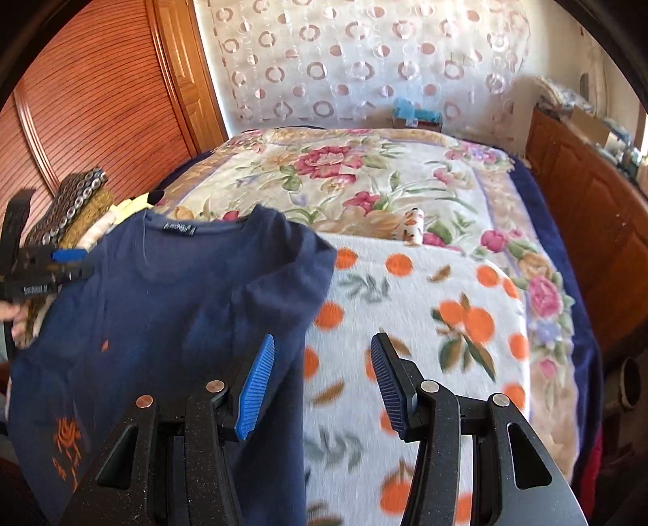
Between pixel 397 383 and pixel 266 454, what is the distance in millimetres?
73

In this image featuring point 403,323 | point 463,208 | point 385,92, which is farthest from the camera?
point 385,92

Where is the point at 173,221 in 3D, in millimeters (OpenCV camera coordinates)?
(-164, -59, 237)

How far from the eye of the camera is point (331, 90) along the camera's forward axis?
1.507 metres

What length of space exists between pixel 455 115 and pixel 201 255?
6.407 feet

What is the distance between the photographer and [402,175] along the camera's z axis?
0.731 metres

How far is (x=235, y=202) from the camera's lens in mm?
720

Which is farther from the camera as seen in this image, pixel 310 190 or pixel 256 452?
pixel 310 190

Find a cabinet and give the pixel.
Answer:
(587,211)

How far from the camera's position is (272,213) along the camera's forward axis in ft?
0.710

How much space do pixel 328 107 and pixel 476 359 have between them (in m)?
2.009

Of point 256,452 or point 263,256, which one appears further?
point 263,256

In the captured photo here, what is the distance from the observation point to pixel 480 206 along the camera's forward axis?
595 mm

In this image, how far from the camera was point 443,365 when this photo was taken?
121mm

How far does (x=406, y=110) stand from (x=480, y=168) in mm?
1002

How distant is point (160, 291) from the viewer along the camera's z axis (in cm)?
17.4

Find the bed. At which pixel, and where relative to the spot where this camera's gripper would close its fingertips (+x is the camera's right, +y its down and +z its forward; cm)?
(432,192), offset (31.0, -27.5, 52.4)

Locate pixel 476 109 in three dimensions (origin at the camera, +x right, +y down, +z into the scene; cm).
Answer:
(109.2, -119.0, 126.4)

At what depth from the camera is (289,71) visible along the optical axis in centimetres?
142.8
